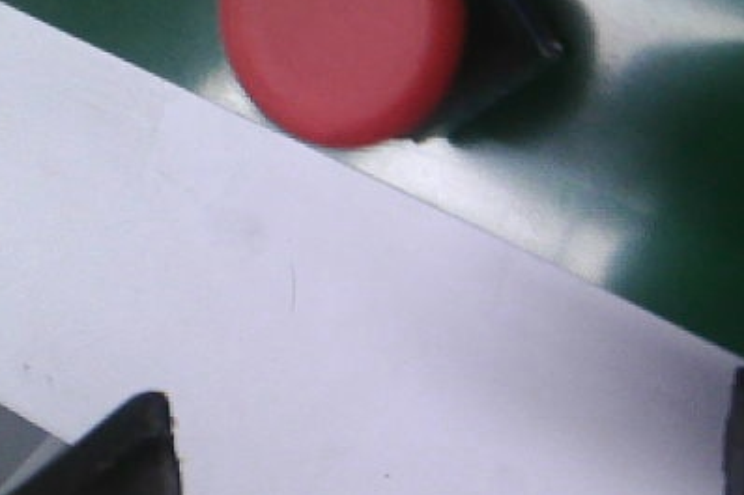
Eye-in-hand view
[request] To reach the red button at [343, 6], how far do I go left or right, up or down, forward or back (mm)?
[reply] 17 left, then 51 up, then 30 forward
